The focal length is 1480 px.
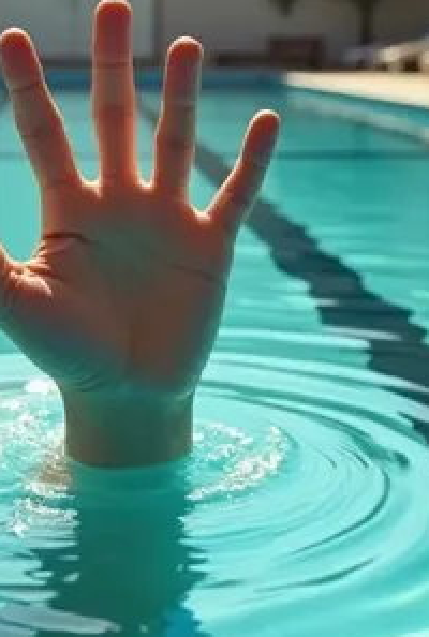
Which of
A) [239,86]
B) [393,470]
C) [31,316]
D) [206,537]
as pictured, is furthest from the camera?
[239,86]

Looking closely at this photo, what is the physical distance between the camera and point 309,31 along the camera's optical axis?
21654 millimetres

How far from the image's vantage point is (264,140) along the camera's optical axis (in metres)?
2.06

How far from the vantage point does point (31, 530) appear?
2209 millimetres

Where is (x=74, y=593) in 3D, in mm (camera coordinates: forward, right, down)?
(2007, -192, 374)

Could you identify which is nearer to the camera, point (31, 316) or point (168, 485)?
point (31, 316)

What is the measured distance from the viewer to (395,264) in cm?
522

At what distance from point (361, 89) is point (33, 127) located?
38.2 feet

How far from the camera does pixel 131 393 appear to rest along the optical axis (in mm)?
2165

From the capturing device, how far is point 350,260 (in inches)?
209

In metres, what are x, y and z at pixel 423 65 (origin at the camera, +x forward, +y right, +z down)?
(17.50, 2.45, -2.98)

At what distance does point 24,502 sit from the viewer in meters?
2.32

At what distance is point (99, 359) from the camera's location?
6.42 feet

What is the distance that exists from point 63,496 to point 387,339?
169cm

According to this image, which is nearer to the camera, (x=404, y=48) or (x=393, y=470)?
(x=393, y=470)

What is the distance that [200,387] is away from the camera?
3104 millimetres

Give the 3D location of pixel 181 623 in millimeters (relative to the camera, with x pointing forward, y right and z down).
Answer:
(1921, -43, 396)

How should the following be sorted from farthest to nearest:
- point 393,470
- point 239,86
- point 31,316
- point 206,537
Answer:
point 239,86 > point 393,470 > point 206,537 > point 31,316

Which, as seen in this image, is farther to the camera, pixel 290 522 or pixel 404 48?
pixel 404 48

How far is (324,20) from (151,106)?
8045 millimetres

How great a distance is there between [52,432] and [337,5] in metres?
19.6

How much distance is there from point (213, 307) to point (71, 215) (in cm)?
24

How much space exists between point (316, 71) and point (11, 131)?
9.75m
